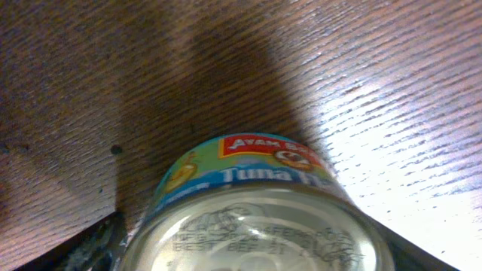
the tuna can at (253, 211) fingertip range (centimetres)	4.1
